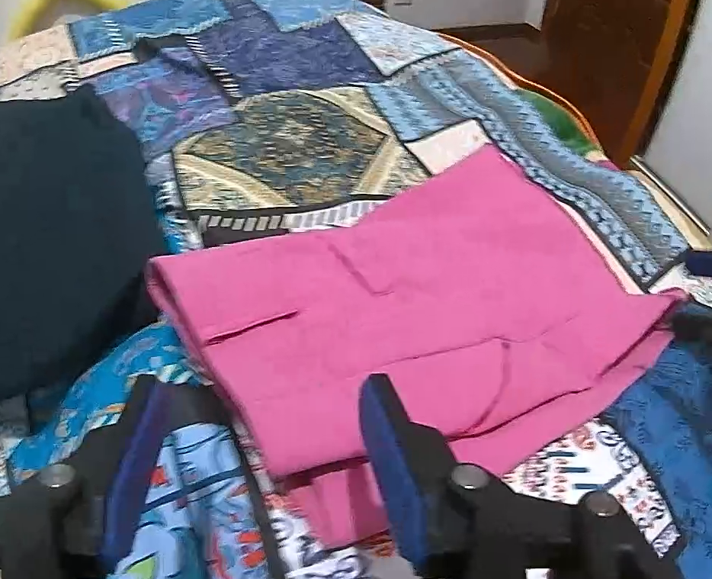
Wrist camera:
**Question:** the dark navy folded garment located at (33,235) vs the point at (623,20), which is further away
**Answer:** That would be the point at (623,20).

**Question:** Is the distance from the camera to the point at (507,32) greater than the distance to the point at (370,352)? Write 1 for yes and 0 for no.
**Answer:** 1

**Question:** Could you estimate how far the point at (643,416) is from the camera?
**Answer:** About 22.0 cm.

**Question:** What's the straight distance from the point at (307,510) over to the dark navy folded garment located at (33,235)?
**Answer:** The distance is about 31.6 cm.

